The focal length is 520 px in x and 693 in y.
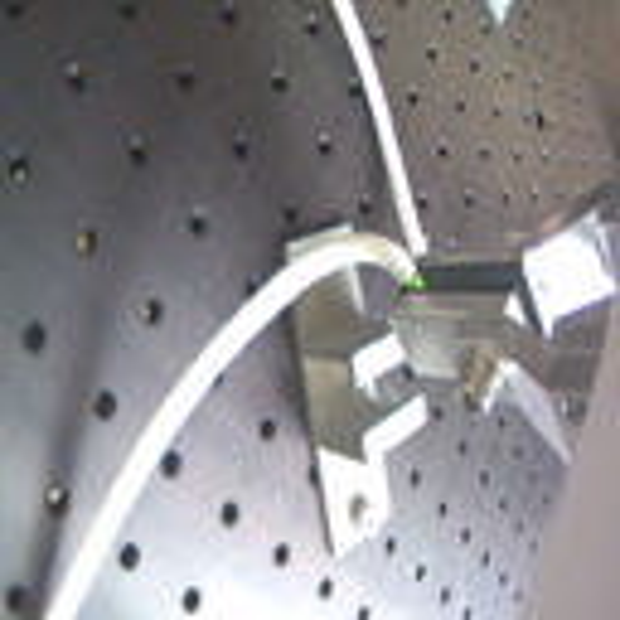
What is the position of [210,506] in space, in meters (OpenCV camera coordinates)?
(-0.030, 0.045, 0.154)

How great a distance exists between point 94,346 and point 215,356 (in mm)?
35

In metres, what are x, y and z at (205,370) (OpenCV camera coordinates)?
(-0.025, 0.011, 0.128)

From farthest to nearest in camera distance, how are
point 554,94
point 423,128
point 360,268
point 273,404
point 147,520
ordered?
point 554,94, point 423,128, point 360,268, point 273,404, point 147,520

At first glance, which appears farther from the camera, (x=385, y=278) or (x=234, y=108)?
(x=385, y=278)

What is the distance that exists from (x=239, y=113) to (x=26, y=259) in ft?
0.247

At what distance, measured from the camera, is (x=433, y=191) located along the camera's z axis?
219 millimetres

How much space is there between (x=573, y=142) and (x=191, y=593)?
312 mm

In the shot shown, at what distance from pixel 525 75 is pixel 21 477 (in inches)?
11.41

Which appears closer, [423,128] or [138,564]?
[138,564]

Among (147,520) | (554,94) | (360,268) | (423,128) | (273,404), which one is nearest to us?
(147,520)

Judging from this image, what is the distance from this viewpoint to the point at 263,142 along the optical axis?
16.7 cm

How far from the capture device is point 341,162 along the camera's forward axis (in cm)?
18.7

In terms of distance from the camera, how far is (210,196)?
6.12 inches

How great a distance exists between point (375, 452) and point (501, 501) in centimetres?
13.7

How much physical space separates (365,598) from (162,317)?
0.117m

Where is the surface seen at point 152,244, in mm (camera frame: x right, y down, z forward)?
(-45, -15, 144)

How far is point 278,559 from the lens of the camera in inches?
6.86

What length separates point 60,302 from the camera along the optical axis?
0.128 meters

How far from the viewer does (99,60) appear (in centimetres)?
13.3

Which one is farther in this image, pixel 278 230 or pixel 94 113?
pixel 278 230

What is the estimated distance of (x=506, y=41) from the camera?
0.860 feet

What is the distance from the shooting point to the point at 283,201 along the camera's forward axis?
171 mm
